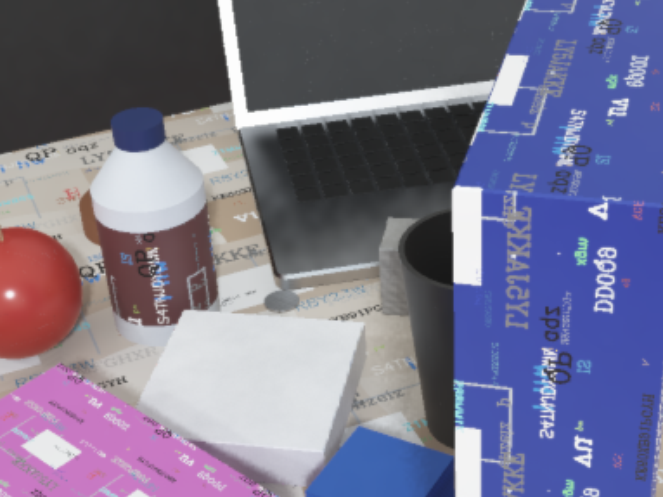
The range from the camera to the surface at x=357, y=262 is 0.874 meters.
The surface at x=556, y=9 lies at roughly 0.469 meters from the camera.
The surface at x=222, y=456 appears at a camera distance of 0.716 meters.
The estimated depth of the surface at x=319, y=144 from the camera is 1.008 meters.
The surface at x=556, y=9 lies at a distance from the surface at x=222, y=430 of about 0.335 meters.
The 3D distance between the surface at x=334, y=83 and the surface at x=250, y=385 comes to 0.362 meters.
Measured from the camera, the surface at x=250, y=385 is 0.750 meters away.
